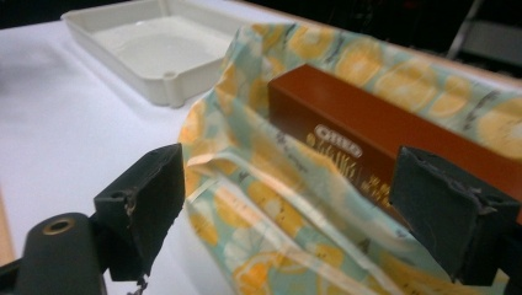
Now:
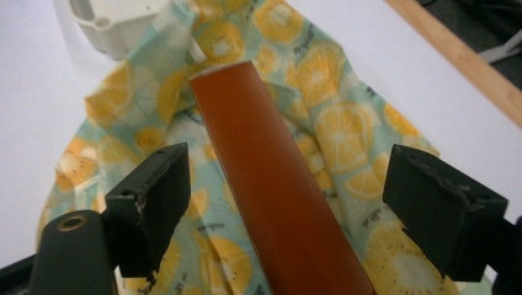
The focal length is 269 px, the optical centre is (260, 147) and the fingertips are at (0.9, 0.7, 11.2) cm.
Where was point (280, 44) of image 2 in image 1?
[314, 60]
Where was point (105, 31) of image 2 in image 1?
[172, 80]
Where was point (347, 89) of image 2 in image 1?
[391, 58]
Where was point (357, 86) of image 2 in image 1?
[398, 52]
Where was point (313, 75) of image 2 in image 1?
[353, 67]
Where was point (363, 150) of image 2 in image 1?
[430, 85]
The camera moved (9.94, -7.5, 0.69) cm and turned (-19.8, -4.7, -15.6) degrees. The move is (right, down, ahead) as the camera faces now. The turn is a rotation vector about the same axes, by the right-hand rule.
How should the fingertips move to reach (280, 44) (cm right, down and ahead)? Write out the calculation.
In image 1: (314, 60)
Lens distortion: small
Without the rotation = (314, 60) rotated by (19.8, 4.7, 15.6) degrees = (391, -37)
Shift in x = 391 - 280 = 111 px
Pixels from centre = 391 - 260 = 131 px
Depth = (focal length * move right - pixels from centre * move ahead) / shift = (269 * 9.94 - 131 * 0.69) / 111 = (2673.86 - 90.39) / 111 = 2583.47 / 111 = 23.3 cm
Right of the camera = (x - centre x) * depth / focal length = (280 - 260) * 23.3 / 269 = 1.7 cm
Down from the camera = (y - centre y) * depth / focal length = (44 - 147) * 23.3 / 269 = -8.9 cm
Offset = (right, down, depth) - fingertips = (1.7, -8.9, 23.3) - (0.9, 0.7, 11.2) = (0.8, -9.6, 12.1) cm
Between the fingers? no
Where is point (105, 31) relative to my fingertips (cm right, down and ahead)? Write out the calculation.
In image 1: (172, 80)
Lens distortion: small
Without the rotation = (172, 80) rotated by (19.8, 4.7, 15.6) degrees = (221, -52)
Shift in x = 221 - 105 = 116 px
Pixels from centre = 221 - 260 = -39 px
Depth = (focal length * move right - pixels from centre * move ahead) / shift = (269 * 9.94 - (-39) * 0.69) / 116 = (2673.86 - (-26.91)) / 116 = 2700.77 / 116 = 23.3 cm
Right of the camera: about -13.6 cm
Down from the camera: about -10.2 cm
Offset = (right, down, depth) - fingertips = (-13.6, -10.2, 23.3) - (0.9, 0.7, 11.2) = (-14.5, -10.9, 12.1) cm
Between the fingers? no
